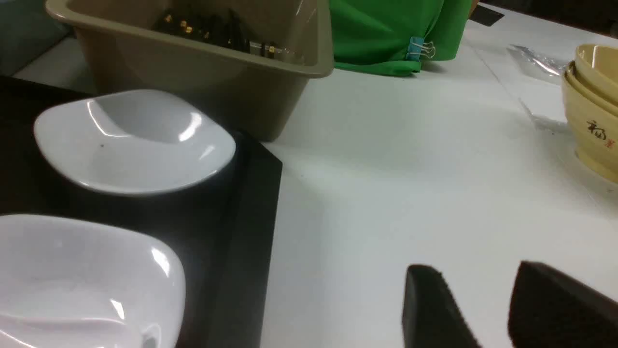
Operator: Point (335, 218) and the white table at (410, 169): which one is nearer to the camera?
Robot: Should be point (335, 218).
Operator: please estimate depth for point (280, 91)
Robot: Depth: 38.2 cm.
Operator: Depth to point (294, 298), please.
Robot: Its depth is about 29.2 cm.
